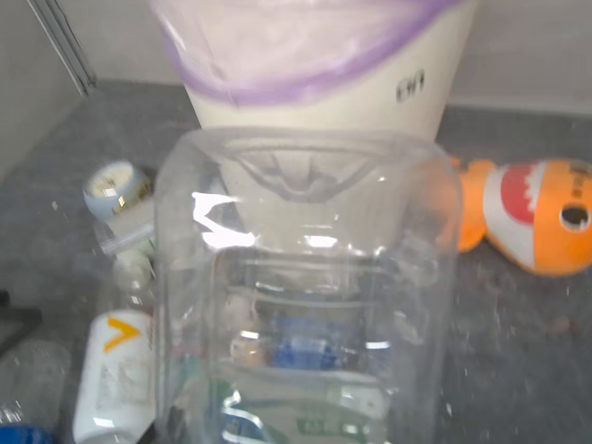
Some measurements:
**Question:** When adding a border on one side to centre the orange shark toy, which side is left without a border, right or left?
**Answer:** left

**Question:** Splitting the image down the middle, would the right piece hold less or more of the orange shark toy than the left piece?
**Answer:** more

